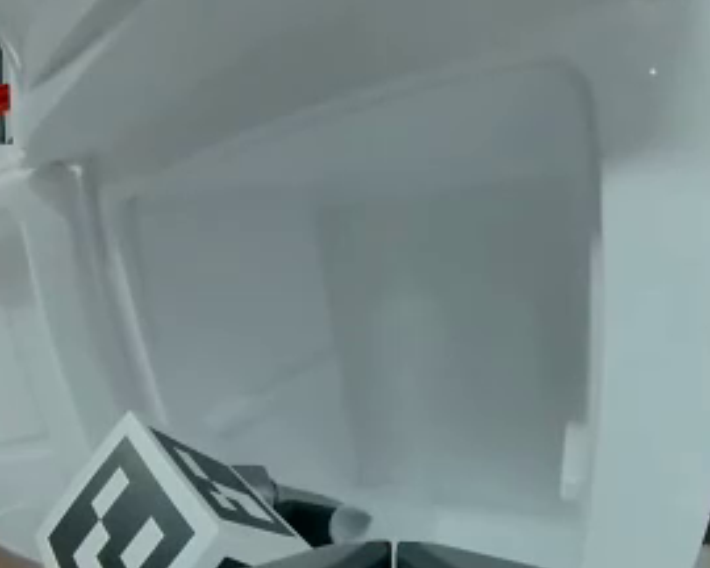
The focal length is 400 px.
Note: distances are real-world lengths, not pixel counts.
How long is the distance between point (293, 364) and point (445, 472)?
162 mm

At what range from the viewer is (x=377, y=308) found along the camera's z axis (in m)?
0.319

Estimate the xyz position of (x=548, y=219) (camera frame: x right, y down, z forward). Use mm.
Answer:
(122, -45, 239)

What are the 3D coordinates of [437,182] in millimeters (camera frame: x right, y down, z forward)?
(56, -71, 271)

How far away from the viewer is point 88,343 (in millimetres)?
217

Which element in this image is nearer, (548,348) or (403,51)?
(403,51)

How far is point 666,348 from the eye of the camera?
0.083 metres

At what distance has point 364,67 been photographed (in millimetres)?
119

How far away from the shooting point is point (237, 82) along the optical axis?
0.144 m

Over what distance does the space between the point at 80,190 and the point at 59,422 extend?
0.489 feet

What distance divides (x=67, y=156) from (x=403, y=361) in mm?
269

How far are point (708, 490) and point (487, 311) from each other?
20.0cm

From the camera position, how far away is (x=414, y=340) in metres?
0.308

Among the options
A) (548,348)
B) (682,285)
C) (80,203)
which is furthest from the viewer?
(548,348)

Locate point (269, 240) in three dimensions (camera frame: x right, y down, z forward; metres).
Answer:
(-0.064, -0.033, 0.299)

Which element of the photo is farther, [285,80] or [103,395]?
[103,395]

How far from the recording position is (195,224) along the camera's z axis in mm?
252

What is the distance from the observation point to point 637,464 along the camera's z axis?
3.47 inches

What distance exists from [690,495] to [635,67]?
0.387 feet

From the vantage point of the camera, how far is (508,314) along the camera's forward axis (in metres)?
0.265

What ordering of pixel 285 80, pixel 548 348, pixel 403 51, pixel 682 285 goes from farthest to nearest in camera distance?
1. pixel 548 348
2. pixel 285 80
3. pixel 403 51
4. pixel 682 285

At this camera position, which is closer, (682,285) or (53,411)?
(682,285)

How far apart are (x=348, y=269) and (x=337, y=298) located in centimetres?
2.7
